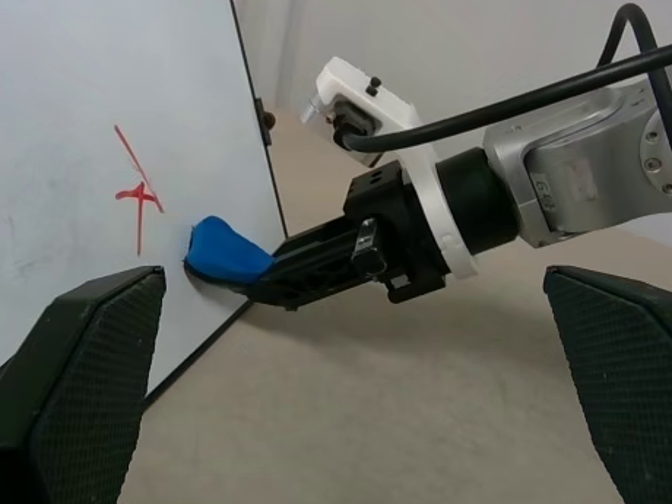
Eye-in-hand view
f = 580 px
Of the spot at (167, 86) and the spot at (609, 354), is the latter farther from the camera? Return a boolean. False
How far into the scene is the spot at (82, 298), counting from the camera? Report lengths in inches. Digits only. 3.0
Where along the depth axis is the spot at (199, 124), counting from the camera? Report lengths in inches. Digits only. 11.9
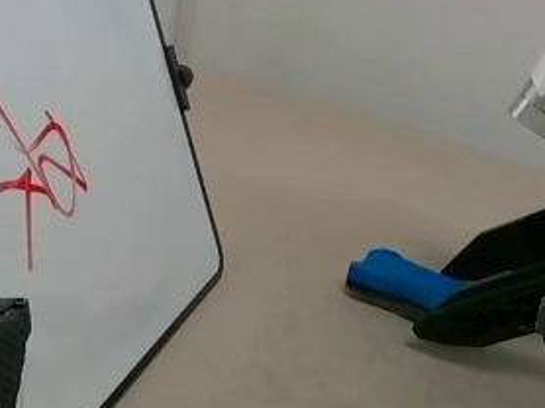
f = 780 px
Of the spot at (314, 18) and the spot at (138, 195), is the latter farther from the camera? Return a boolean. False
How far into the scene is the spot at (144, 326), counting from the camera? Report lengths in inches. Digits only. 11.9
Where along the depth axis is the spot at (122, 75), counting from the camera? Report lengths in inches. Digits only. 12.6
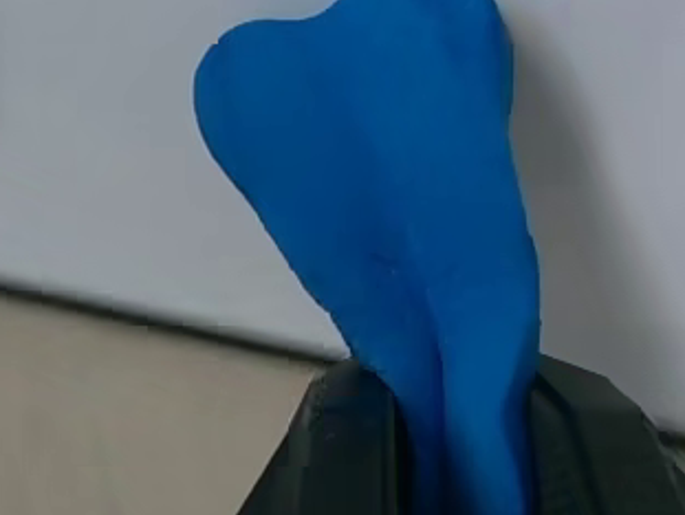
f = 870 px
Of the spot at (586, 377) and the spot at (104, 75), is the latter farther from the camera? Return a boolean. True
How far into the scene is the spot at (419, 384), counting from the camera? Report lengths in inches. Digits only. 3.3
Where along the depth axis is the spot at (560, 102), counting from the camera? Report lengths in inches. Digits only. 4.5
